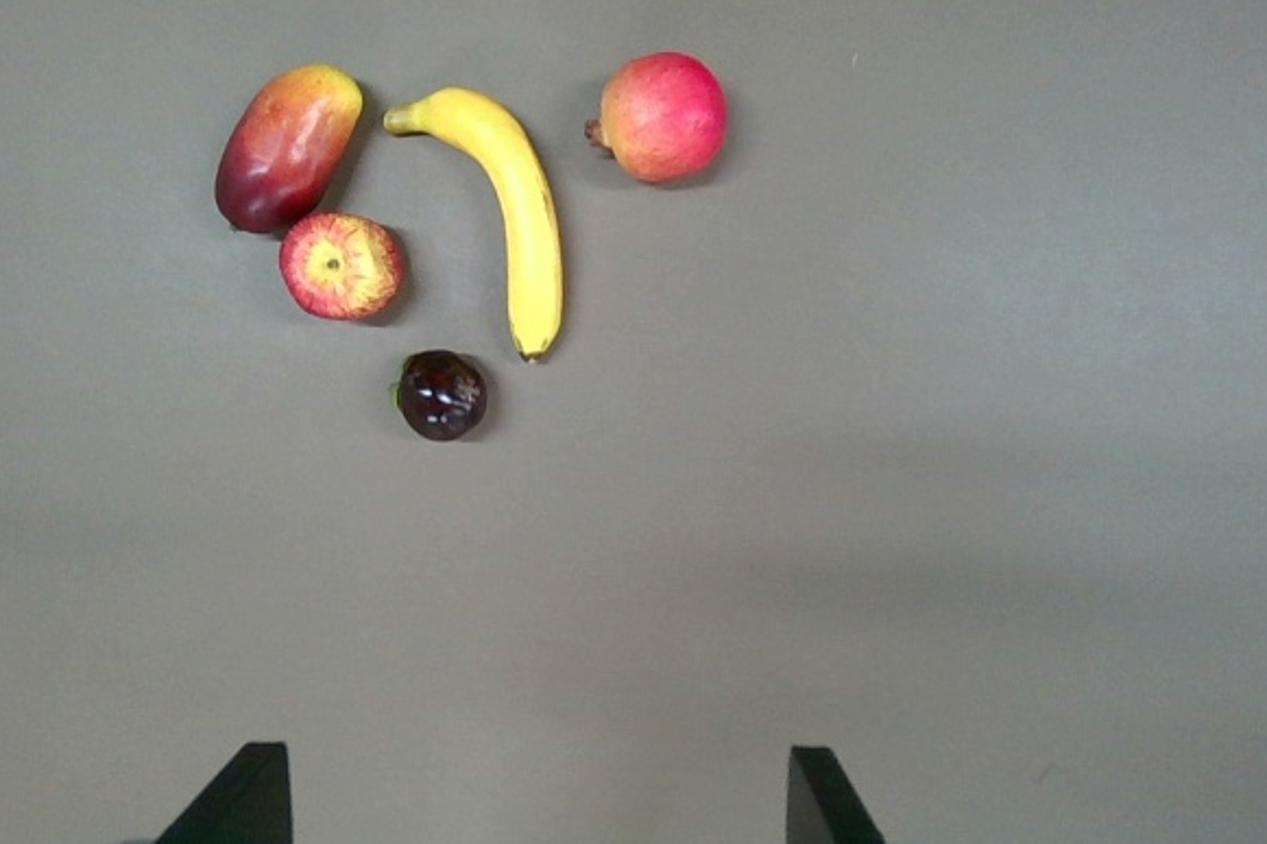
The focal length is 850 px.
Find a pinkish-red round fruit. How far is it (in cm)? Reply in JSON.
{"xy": [661, 116], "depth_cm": 50.1}
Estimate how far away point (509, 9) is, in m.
0.563
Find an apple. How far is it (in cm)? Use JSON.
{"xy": [341, 267], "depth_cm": 53.1}
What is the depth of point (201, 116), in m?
0.584
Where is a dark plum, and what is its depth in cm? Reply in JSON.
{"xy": [445, 395], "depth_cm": 55.6}
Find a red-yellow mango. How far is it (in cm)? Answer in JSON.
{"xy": [286, 145], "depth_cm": 53.2}
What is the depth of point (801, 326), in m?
0.584
